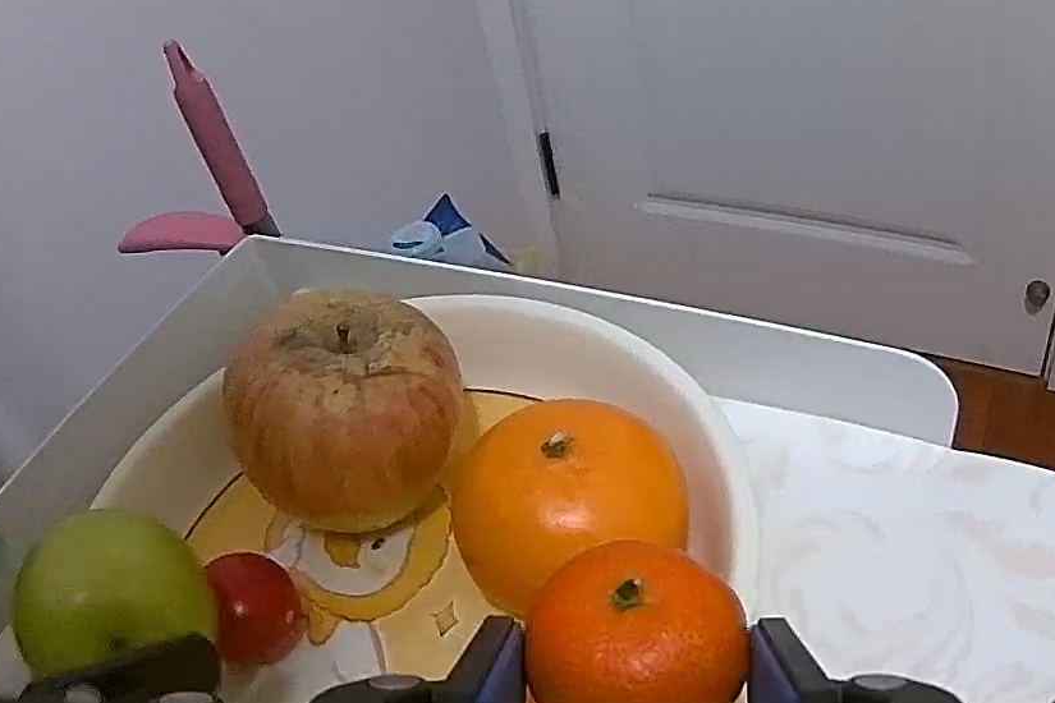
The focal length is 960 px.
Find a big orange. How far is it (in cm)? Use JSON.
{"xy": [563, 478], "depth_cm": 23.0}
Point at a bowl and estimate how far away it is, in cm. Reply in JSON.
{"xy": [393, 600], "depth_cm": 26.8}
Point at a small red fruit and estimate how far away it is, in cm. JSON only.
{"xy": [257, 594], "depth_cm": 24.3}
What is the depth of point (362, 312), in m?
0.271
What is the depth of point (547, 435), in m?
0.238
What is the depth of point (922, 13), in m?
1.019
